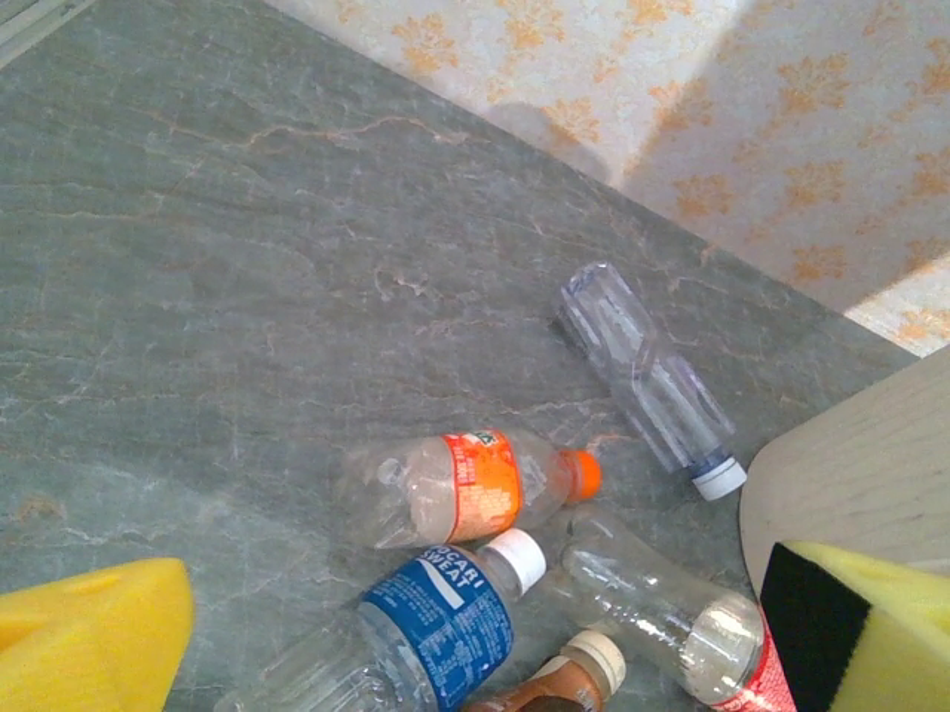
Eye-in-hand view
<question>Relative to the white-capped bottle @ (655, 386), which way is the orange-cap bottle @ (453, 488) in the photo: right or left?</question>
<answer>left</answer>
<question>Is the orange-cap bottle @ (453, 488) too wide relative to a 8.8 centimeters gripper opening? (Y/N)</question>
<answer>N</answer>
<question>Up or down in the image: which way must the white-capped bottle @ (655, 386) move to reach the white cap @ (520, 549)?</question>
<answer>down</answer>
<question>Given the location of the white cap @ (520, 549), what camera-frame translation (left/right, up/down, forward/back) would bring the orange-cap bottle @ (453, 488) to it? I need it in centimetres. Count right and down and forward as positive.</question>
<answer>[+3.4, +3.4, +1.0]</answer>
<question>Is the white-capped bottle @ (655, 386) over 2.2 centimeters across? (Y/N)</question>
<answer>Y</answer>
